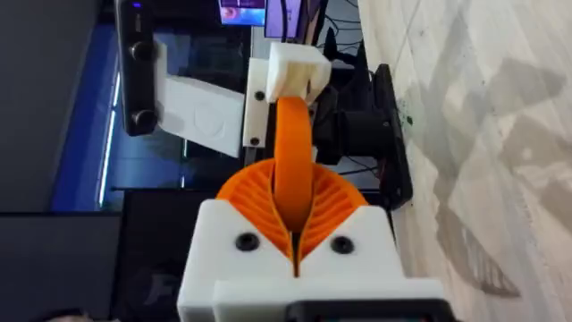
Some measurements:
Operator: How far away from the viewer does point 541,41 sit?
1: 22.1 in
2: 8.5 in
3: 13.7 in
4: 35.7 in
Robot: 2
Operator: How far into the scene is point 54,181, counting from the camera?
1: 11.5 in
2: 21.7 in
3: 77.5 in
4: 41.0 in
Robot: 3
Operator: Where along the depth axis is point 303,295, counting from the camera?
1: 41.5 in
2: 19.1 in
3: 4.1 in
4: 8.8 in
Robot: 3
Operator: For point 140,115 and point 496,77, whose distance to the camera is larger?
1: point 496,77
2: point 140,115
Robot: 2
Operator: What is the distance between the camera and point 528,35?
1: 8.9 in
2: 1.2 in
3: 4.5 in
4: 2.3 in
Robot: 1
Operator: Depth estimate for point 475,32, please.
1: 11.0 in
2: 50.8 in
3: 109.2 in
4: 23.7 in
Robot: 1
